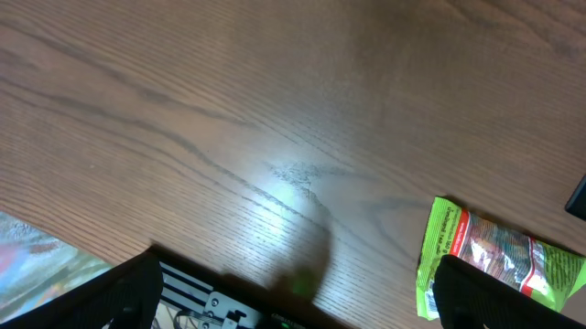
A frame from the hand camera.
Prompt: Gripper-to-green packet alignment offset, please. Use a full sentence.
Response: To face the green packet head-on, the hand should translate 0.245 m to the right and 0.148 m down.

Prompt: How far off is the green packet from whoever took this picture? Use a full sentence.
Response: Relative to the camera, the green packet sits at a depth of 0.290 m.

